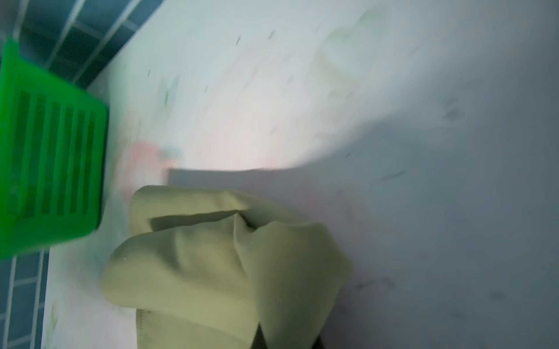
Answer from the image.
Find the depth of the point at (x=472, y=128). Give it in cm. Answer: 7.7 centimetres
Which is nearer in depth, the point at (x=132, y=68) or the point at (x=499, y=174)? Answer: the point at (x=499, y=174)
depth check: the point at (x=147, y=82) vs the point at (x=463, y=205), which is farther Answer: the point at (x=147, y=82)
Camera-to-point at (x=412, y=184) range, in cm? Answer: 8.6 centimetres
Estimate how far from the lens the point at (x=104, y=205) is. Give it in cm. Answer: 29.1 centimetres
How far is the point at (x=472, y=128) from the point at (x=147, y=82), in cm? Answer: 30.7 centimetres
